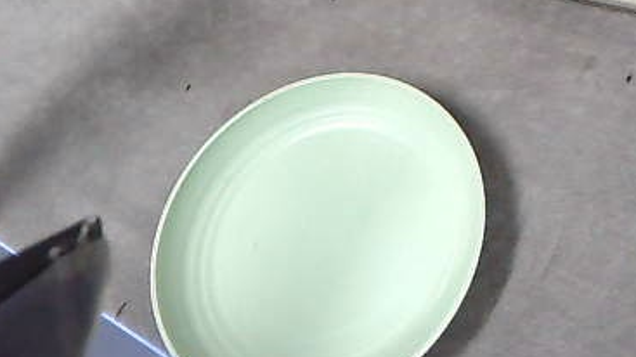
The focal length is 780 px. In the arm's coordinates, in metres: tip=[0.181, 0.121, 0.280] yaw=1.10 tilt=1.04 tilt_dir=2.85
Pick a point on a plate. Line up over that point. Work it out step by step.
Plate: at (318, 240)
Going straight down, the gripper lands: below the image
Error right in the image ≈ -0.119 m
Error up in the image ≈ 0.138 m
Image right, in the arm's axes = (cos(yaw), sin(yaw)) = (cos(1.10), sin(1.10)) = (0.454, 0.891)
Image up, in the arm's axes = (-sin(yaw), cos(yaw)) = (-0.891, 0.454)
Move = error right × image right + error up × image up = -0.119 × (0.454, 0.891) + 0.138 × (-0.891, 0.454) = (-0.177, -0.043) m
New position = tip + move = (0.181, 0.121) + (-0.177, -0.043) = (0.004, 0.078) m
Distance to move = √((-0.177)² + (-0.043)²) = 0.182 m
Already lined up (within 0.02 m)? 0.182 ≥ 0.02, so no
